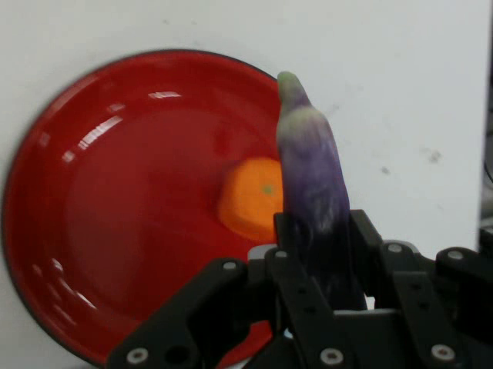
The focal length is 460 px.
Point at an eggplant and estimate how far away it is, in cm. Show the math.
Position in the image: (312, 193)
Edge pixels: (283, 196), (345, 187)
Apparent size = sqrt((345 - 283)^2 + (196 - 187)^2) = 63 px
Real size ≈ 2.6 cm
Distance = focal length * real size / apparent size = 460 * 2.6 / 63 = 19.0 cm
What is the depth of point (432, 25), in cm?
43.2
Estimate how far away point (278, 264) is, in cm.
14.1
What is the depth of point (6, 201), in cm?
32.0
